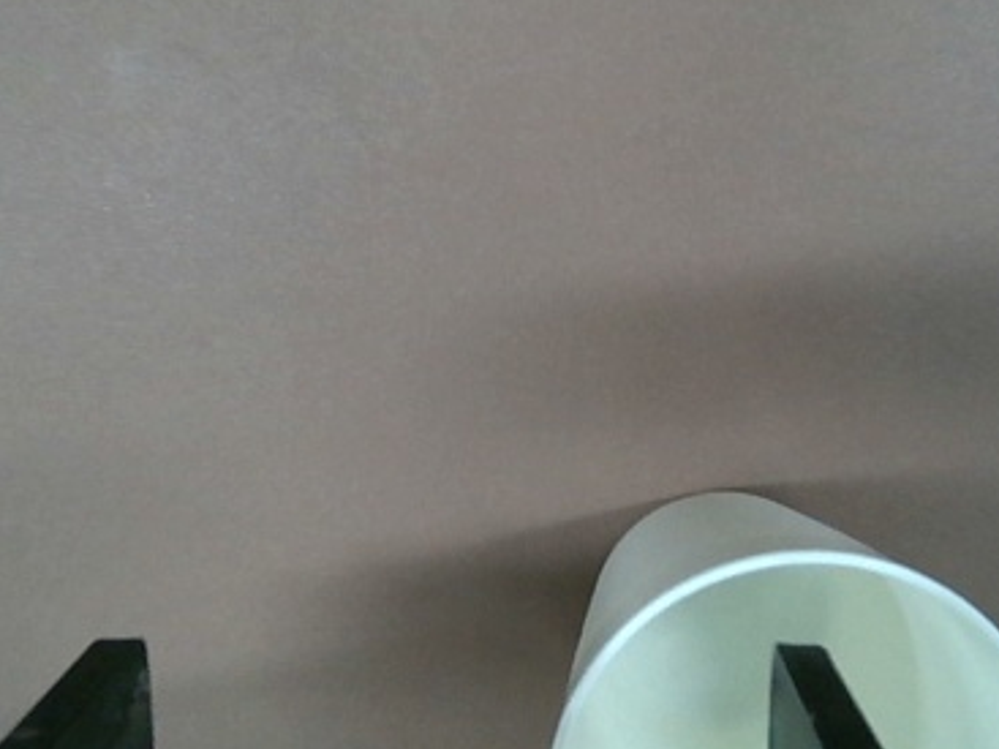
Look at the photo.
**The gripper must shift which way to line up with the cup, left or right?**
Right.

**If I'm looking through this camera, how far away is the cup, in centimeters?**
23.8 cm.

